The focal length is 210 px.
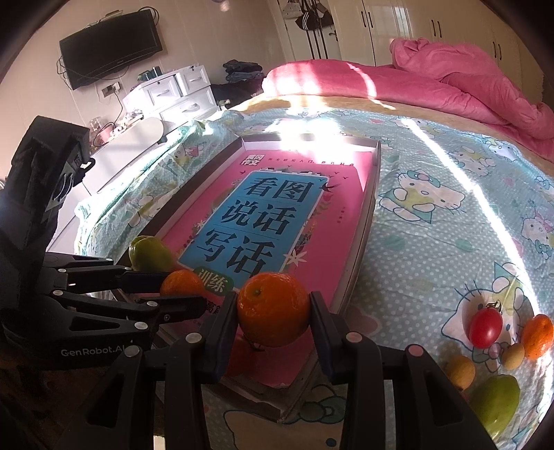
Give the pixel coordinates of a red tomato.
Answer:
[485,327]

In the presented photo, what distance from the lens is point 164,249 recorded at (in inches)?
7.15

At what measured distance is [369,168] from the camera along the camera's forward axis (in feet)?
0.76

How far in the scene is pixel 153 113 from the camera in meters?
0.98

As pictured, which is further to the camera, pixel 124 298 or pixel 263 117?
pixel 263 117

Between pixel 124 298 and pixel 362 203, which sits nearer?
pixel 124 298

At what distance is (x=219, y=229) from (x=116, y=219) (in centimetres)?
24.5

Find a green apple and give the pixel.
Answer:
(496,403)

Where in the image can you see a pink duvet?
(398,83)

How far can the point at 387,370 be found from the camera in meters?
0.06

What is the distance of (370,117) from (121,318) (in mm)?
524

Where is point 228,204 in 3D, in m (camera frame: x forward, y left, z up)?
(0.250, 0.056, 0.046)

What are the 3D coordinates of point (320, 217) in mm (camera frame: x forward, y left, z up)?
(201, -44, 24)

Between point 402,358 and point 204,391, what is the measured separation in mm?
139

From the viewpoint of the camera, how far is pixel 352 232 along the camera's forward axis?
18.1 cm

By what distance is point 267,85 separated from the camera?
0.69 meters

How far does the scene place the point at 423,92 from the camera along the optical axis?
1.344 feet

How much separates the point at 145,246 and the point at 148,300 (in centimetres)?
7.6

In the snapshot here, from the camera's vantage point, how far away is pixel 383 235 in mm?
178

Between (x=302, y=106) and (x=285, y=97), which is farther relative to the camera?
(x=285, y=97)
